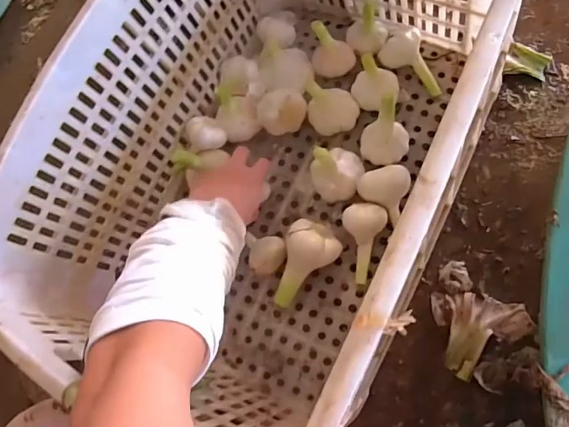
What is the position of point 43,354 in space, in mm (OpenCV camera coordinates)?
(-186, 100, 316)

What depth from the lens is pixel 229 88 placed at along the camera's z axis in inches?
22.41

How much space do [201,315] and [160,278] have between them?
3.2cm

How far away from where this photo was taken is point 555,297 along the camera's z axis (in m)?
0.290

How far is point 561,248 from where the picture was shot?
0.976ft

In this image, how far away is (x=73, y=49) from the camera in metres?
0.389

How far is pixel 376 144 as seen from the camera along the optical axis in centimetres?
52.9

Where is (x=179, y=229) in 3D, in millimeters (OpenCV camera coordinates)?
(-72, 10, 320)

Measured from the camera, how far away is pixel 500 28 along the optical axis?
272mm

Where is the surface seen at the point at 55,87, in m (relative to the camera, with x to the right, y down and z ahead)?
(-0.208, -0.117, 0.384)

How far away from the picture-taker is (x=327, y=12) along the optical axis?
0.629 metres

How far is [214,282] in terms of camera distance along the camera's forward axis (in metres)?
0.302

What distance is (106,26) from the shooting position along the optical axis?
0.406 metres
